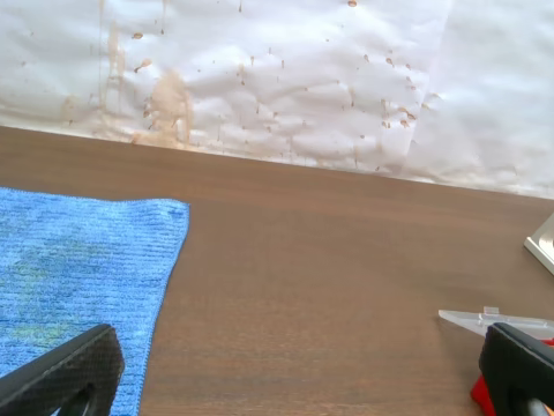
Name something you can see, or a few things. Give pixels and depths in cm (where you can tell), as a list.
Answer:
- cloth [35, 288]: 31.6 cm
- clear lid [514, 324]

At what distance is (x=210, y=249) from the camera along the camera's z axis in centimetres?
40.0

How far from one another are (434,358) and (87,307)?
293 millimetres

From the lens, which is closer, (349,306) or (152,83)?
(349,306)

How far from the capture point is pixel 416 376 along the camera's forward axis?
0.977ft

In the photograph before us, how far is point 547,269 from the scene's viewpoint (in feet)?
1.518

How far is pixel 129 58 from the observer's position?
1.793 feet

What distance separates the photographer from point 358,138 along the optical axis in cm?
61.3

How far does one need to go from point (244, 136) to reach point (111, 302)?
360mm

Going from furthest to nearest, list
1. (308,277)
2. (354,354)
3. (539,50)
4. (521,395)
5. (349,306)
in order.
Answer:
(539,50) → (308,277) → (349,306) → (354,354) → (521,395)

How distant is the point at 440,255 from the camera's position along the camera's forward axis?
455mm

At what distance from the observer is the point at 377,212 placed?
528mm

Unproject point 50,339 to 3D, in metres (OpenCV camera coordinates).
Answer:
(-0.165, 0.095, 0.277)

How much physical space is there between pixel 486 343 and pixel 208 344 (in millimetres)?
244

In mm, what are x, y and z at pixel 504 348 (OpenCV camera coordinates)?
(50, 31, 80)

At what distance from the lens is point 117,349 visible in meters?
0.102

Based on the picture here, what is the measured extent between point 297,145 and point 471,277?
328 millimetres

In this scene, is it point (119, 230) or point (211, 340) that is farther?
point (119, 230)
